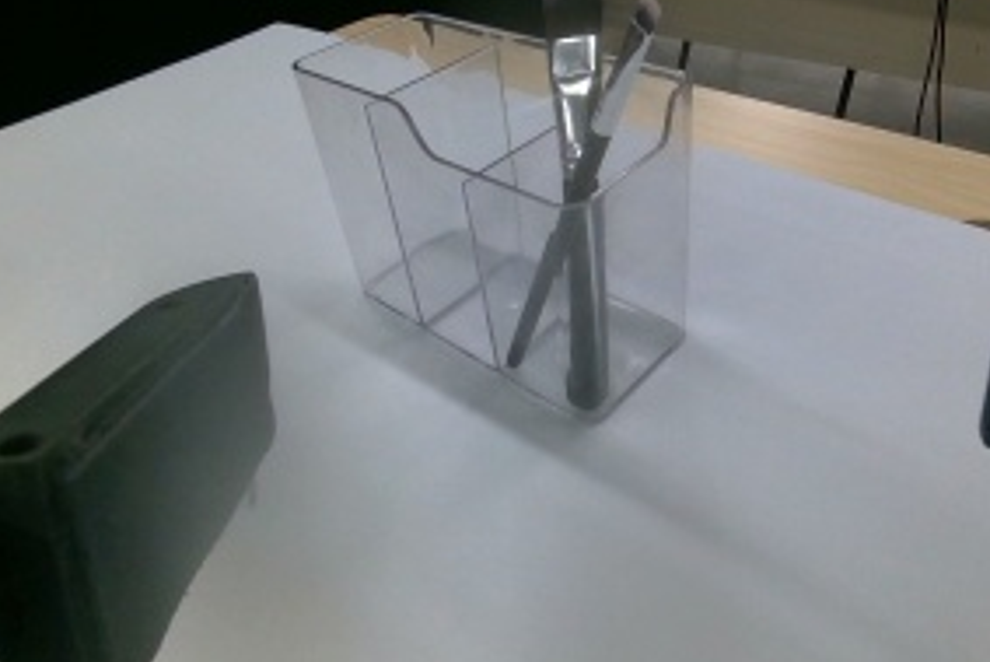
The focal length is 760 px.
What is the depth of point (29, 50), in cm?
76.9
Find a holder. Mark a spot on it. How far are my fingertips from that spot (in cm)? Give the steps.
Where the fingertips would meet: pixel (618, 308), depth ≈ 11.2 cm
Holder: pixel (442, 71), depth ≈ 25.5 cm
Forward = object depth - fingertip depth = 25.5 - 11.2 = 14.3 cm
Right of the fingertips ≈ -4.7 cm
Down from the fingertips ≈ -6.9 cm
Straight-line distance = sqrt(forward^2 + right^2 + down^2) = sqrt(14.3^2 + (-4.7)^2 + (-6.9)^2) = 16.6 cm
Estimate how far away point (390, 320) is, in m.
0.300
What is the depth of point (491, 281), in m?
0.240
